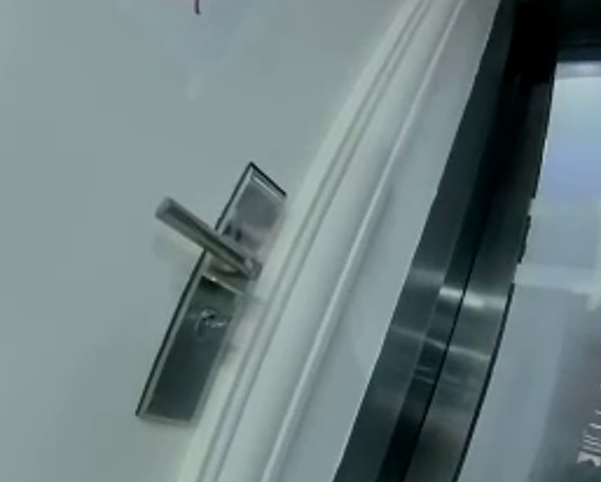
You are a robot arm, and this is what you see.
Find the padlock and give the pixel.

no padlock in view

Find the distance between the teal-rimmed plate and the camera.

no teal-rimmed plate in this image

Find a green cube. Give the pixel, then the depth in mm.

no green cube in this image

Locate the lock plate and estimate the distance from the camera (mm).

(202, 331), 408 mm

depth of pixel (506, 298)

~665 mm

